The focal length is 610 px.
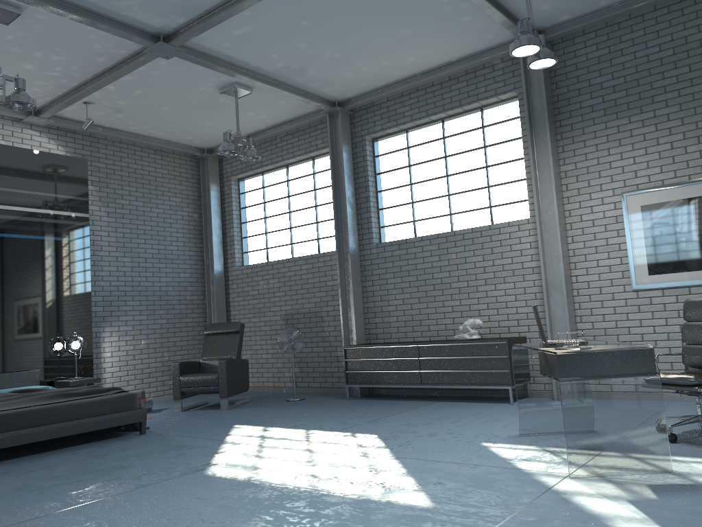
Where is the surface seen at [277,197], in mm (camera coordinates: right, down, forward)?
(-1162, -1053, 9679)

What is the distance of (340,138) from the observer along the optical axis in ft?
27.1

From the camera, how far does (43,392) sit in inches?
238

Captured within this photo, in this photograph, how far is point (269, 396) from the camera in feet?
28.8

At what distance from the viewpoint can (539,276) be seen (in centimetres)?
680

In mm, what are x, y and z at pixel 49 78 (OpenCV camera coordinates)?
(-3474, -2126, 6995)

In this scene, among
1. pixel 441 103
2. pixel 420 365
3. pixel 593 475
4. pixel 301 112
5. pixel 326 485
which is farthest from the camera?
pixel 301 112

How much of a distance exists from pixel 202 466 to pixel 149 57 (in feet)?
13.9

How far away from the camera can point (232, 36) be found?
248 inches

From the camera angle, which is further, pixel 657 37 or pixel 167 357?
pixel 167 357

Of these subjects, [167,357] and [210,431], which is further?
[167,357]

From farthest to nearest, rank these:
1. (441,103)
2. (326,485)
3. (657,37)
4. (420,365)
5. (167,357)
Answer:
(167,357) > (441,103) > (420,365) > (657,37) > (326,485)

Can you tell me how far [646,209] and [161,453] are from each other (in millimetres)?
5137

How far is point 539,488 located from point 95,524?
2402 mm

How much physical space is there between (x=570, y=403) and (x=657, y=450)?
54 cm

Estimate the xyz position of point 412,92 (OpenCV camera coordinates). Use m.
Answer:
(0.80, -2.22, 7.93)

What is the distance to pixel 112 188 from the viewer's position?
891 cm

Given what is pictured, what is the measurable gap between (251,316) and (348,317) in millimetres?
2165

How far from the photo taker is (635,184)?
6.20m

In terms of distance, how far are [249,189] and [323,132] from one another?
1.90 metres

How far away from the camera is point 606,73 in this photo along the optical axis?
642cm

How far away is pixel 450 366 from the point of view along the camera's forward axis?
6.87 metres

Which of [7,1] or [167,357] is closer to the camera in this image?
[7,1]
